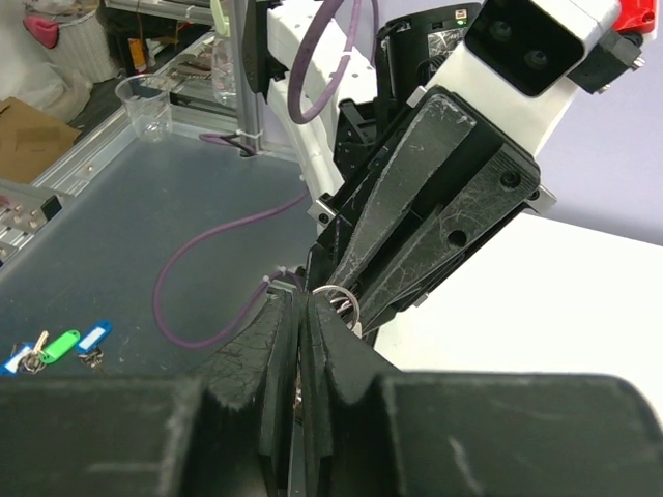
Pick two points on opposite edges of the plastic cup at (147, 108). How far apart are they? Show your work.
Real size ≈ 7.9 cm
Edge pixels: (125, 108), (171, 108)
Size in pixels = 171 - 125 = 46 px
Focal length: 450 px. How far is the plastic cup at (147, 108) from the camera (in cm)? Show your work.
Depth = focal length * real size / size in pixels = 450 * 7.9 / 46 = 77.3 cm
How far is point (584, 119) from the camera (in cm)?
58.8
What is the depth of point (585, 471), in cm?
3.1
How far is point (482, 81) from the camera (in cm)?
19.3
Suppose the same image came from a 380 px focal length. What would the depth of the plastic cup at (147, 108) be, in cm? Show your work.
Depth = focal length * real size / size in pixels = 380 * 7.9 / 46 = 65.3 cm
